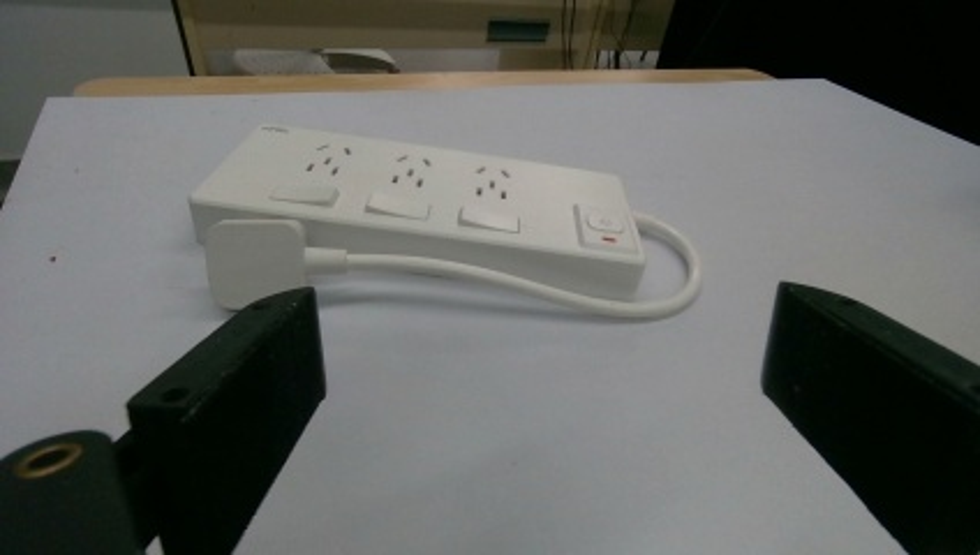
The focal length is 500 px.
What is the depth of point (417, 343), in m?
0.211
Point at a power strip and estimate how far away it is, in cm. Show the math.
Pixel: (521, 218)
Edges: (207, 178), (639, 239)
Size in pixels = sqrt((639 - 207)^2 + (239 - 178)^2) = 436 px
True size ≈ 21.2 cm
Depth = focal length * true size / size in pixels = 500 * 21.2 / 436 = 24.3 cm
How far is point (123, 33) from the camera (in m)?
1.124
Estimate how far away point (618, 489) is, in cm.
17.3
